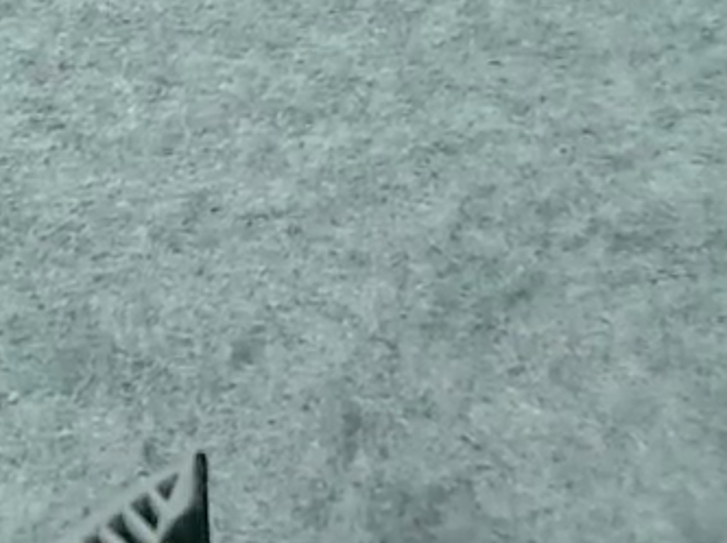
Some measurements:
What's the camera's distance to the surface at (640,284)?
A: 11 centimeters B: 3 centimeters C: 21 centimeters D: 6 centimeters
C: 21 centimeters
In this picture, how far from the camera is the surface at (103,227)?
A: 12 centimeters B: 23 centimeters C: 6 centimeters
B: 23 centimeters
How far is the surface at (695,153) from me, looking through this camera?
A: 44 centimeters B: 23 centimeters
B: 23 centimeters
